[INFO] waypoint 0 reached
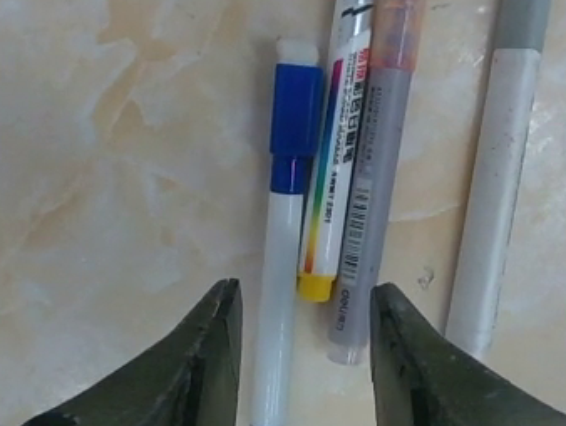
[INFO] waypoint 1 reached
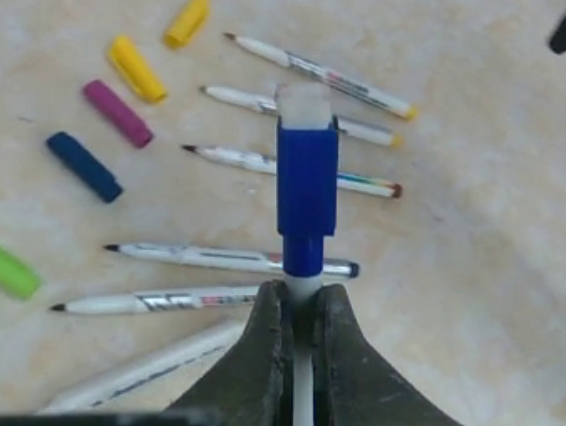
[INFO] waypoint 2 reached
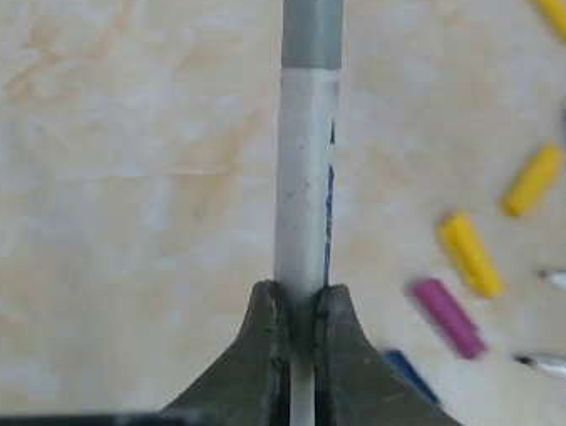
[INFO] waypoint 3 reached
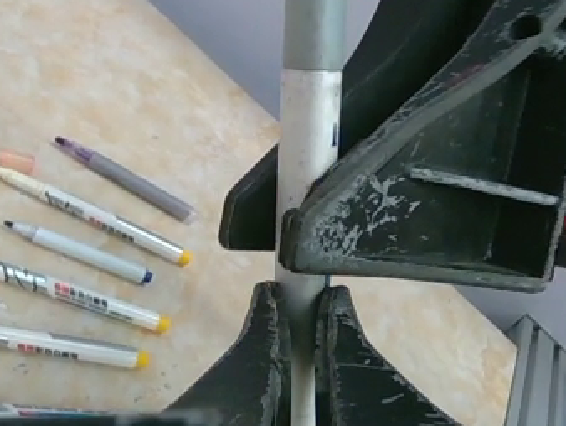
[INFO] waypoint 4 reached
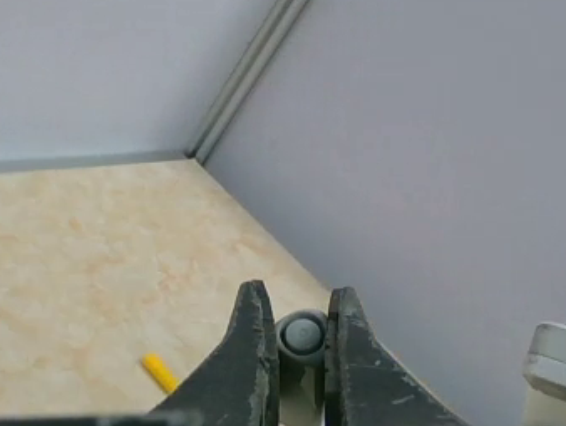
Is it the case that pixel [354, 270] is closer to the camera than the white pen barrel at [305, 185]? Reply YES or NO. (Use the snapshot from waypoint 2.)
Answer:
NO
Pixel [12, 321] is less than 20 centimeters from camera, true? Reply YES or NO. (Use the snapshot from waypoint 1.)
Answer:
NO
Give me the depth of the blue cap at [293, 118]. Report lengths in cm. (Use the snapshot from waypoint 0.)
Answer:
Maybe 16.6 centimeters.
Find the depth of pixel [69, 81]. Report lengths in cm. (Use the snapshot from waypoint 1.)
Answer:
I'd say 34.6 centimeters.
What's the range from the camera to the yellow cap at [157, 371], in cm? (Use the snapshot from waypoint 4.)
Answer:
54.2 centimeters from the camera.
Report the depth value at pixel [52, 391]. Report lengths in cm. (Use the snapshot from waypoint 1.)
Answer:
I'd estimate 27.8 centimeters.
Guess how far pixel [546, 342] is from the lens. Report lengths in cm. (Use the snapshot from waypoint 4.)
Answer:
About 26.2 centimeters.
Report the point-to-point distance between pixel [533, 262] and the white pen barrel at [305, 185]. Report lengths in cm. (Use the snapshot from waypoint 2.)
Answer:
They're about 21.7 centimeters apart.
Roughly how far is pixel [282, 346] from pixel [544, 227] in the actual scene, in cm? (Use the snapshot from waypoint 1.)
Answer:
approx 39.3 centimeters
